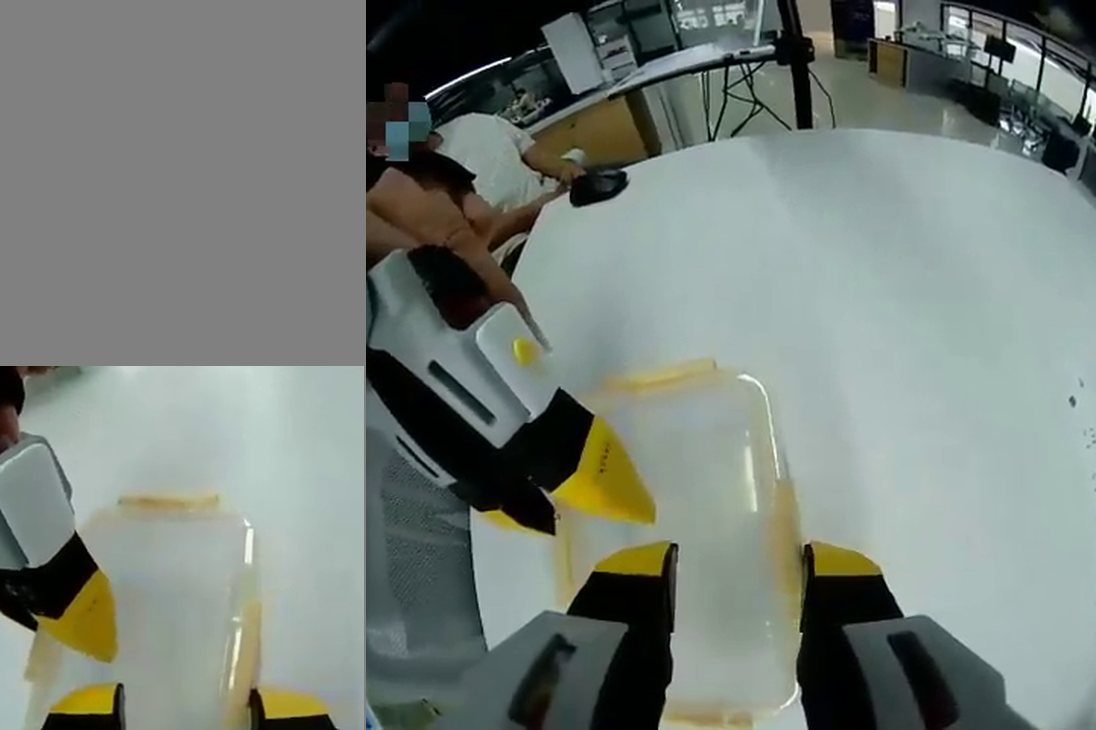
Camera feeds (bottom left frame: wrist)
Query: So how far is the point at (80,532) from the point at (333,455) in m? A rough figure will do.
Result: Roughly 0.26 m in a straight line.
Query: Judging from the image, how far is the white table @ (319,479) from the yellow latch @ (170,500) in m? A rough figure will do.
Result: Around 0.14 m, point to point.
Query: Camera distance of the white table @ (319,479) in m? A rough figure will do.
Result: That's 0.24 m.
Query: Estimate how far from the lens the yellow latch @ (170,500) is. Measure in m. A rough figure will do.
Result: 0.27 m from the camera.
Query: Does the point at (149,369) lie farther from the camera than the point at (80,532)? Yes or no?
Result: Yes.
